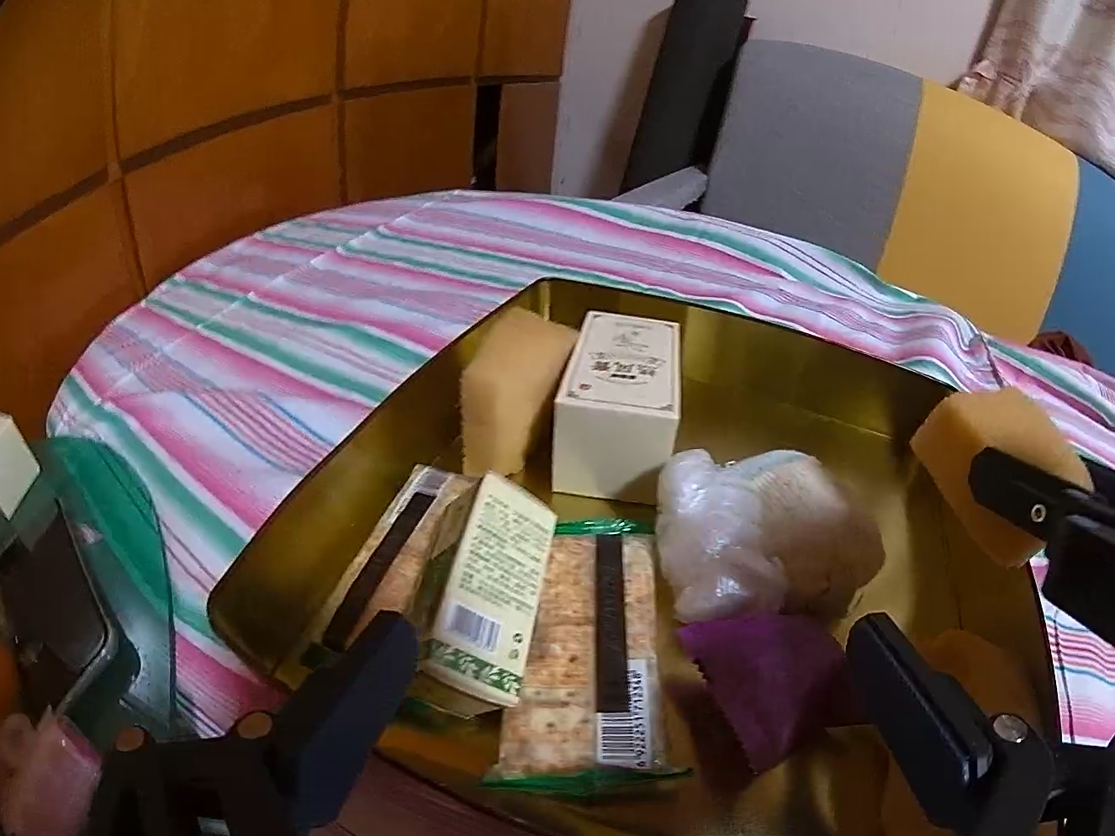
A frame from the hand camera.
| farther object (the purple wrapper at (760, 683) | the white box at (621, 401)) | the white box |
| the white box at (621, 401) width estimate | 5.1 centimeters |
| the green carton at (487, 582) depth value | 14.2 centimeters |
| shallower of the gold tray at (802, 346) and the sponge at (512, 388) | the sponge |
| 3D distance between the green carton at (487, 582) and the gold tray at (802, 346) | 23.3 centimeters |
